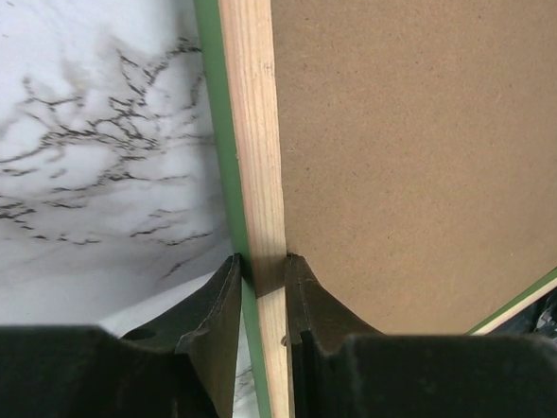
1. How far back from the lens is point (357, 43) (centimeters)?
13.5 centimeters
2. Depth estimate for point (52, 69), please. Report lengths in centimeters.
9.9 centimeters
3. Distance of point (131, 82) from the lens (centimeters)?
11.0 centimeters
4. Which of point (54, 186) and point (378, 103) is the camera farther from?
Point (378, 103)
